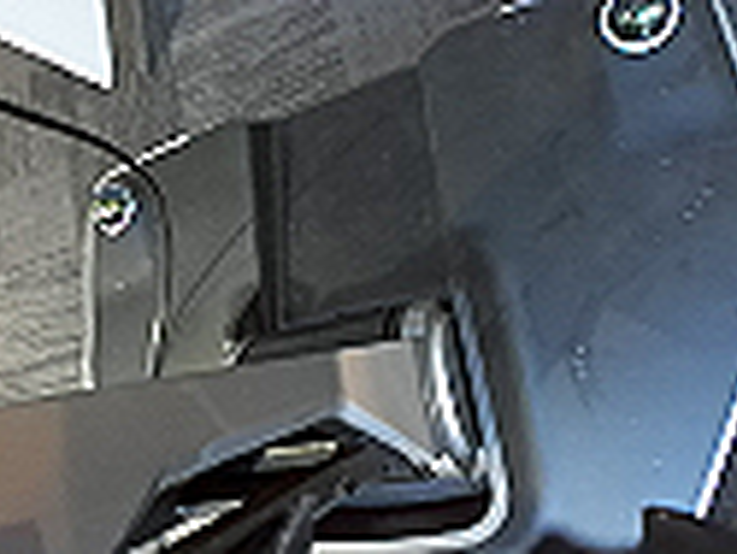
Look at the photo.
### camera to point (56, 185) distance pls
Maybe 999 mm.

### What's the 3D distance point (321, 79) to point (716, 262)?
Just about 630 mm.

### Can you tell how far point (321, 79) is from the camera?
It's 804 mm away.

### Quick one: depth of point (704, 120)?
361 mm from the camera.

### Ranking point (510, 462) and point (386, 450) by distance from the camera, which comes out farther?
Point (510, 462) is further.

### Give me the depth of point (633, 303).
About 360 mm from the camera.

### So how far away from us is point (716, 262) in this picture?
Depth: 344 mm.

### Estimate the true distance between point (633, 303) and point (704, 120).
~141 mm

